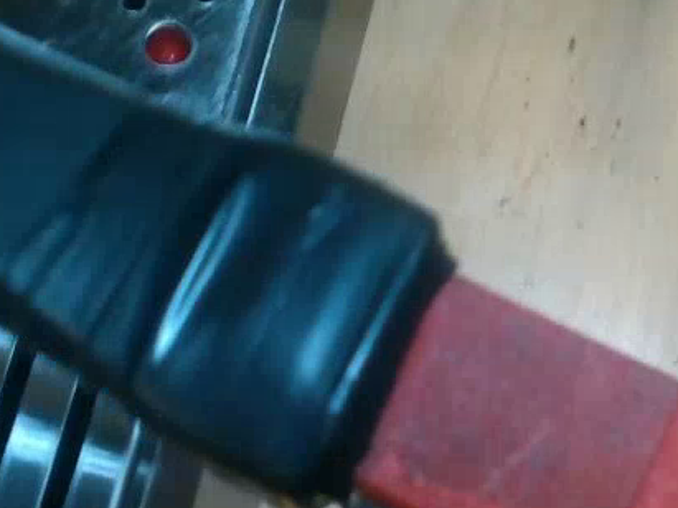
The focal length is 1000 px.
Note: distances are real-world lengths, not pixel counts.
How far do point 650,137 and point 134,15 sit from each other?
149 mm

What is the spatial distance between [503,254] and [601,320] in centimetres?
3.3

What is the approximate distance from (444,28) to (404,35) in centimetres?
1.2

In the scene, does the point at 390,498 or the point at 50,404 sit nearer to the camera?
the point at 390,498

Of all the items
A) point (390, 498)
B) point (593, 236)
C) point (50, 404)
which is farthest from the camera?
point (593, 236)

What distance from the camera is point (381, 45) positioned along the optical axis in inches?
11.99

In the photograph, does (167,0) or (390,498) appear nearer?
(390,498)

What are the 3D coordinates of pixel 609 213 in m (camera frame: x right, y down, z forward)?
(0.078, -0.012, 0.286)

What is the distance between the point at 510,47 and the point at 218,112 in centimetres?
10.9

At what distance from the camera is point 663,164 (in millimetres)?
290

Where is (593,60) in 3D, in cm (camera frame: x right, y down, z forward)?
(7.5, -5.7, 30.0)

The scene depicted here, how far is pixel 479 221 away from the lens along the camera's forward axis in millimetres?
287

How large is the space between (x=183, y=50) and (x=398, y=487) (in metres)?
0.167

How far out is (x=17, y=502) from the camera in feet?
0.689

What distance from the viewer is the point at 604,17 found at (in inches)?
11.98

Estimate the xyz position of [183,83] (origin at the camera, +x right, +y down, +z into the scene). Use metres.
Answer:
(-0.035, -0.039, 0.235)

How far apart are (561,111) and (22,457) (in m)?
0.178

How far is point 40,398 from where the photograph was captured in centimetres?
21.6

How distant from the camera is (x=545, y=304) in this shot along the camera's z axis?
0.278m

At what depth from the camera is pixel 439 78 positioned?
11.84 inches

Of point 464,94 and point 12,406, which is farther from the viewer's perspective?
point 464,94

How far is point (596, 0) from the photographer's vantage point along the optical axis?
1.005 feet

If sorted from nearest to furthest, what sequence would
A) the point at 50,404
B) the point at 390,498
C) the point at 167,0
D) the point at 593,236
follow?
the point at 390,498
the point at 50,404
the point at 167,0
the point at 593,236
